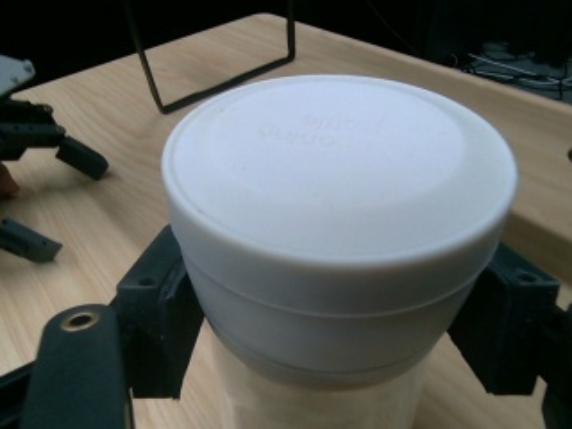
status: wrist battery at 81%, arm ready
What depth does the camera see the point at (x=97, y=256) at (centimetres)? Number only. 34.3
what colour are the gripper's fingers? black
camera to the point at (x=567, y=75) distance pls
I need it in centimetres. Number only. 180.5
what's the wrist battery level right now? 81%
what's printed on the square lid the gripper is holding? the lid is actually round, not square, and it has faint raised lettering rather than clear print.
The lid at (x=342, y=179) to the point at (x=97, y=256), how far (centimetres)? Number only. 33.3
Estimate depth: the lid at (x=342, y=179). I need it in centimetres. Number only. 6.5
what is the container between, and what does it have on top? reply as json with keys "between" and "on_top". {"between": "the gripper fingers", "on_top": "a lid"}
